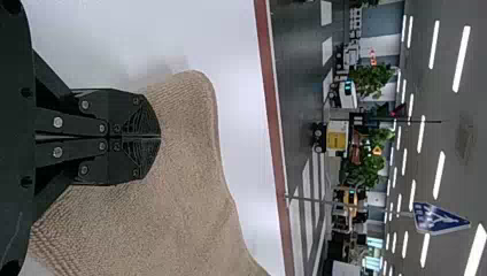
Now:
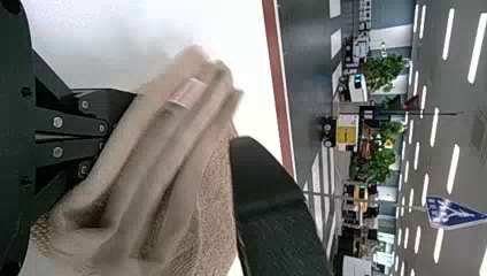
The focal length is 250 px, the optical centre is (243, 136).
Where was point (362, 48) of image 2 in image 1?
[352, 56]
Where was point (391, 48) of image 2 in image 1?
[380, 57]
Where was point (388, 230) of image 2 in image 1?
[377, 235]
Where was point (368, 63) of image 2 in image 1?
[357, 71]
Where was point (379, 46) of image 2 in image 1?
[369, 54]
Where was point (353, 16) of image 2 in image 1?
[343, 24]
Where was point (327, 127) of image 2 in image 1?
[318, 132]
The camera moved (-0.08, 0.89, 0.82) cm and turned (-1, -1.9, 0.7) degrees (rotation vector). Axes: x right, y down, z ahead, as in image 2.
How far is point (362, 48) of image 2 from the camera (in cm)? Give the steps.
In image 1: (352, 56)
Lens distortion: small
With the camera's turn undone = (352, 56) rotated by (1, 1.9, -0.7) degrees = (362, 48)
Parallax in x = 362 - 362 = 0 px, too small to triangulate
Depth ~ 771.2 cm
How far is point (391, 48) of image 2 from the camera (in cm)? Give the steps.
In image 1: (380, 57)
Lens distortion: small
With the camera's turn undone = (380, 57) rotated by (1, 1.9, -0.7) degrees = (391, 49)
Parallax in y = 49 - 48 = 1 px, too small to triangulate
Depth ~ 721.6 cm
